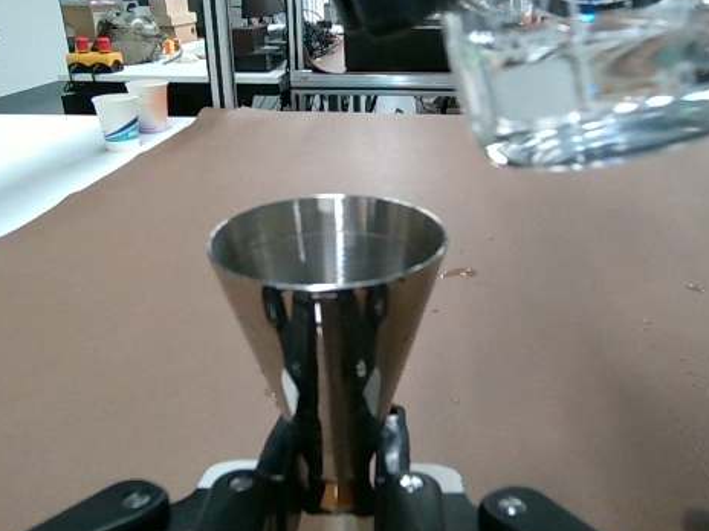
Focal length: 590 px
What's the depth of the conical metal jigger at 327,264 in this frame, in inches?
Around 5.3 inches.
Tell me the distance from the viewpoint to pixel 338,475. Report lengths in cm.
Around 12.8 centimeters.
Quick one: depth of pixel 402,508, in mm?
Around 113 millimeters.
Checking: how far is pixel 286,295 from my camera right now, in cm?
Around 9.9 centimeters.
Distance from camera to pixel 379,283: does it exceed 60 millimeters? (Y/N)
Y.
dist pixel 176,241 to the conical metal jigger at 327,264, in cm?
Around 51.2 centimeters.
